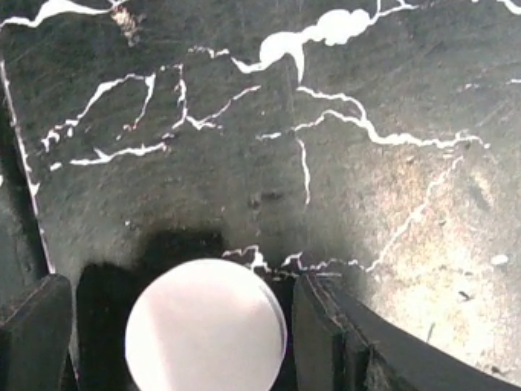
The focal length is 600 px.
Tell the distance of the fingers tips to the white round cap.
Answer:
12 mm in a straight line.
